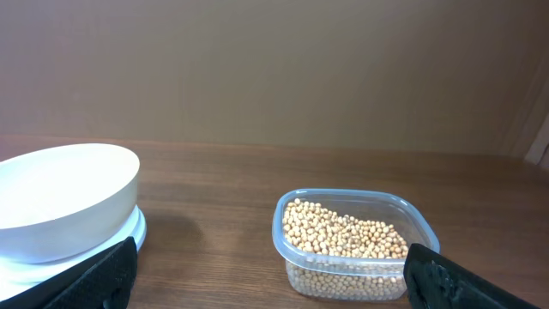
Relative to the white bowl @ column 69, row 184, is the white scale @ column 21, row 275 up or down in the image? down
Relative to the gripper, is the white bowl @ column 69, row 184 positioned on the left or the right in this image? left
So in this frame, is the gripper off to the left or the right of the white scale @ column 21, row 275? right
